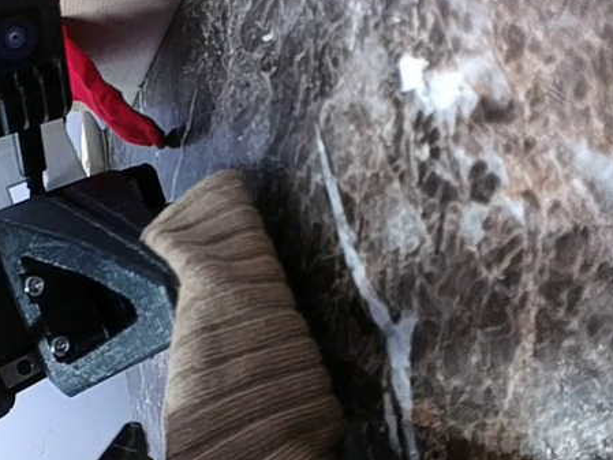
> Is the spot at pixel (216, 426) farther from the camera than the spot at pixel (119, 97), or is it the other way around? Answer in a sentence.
It's the spot at pixel (119, 97).
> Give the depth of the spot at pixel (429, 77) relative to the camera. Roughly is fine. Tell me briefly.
Estimated at 3 inches.
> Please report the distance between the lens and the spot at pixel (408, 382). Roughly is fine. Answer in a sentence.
The camera is 3 inches from the spot at pixel (408, 382).
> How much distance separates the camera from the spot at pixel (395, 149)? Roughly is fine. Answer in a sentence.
I'd say 3 inches.
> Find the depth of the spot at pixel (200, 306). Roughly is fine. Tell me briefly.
Maybe 3 inches.
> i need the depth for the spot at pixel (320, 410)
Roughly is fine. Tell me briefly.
About 3 inches.
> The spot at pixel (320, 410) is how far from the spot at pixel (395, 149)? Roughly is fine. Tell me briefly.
Estimated: 2 inches.
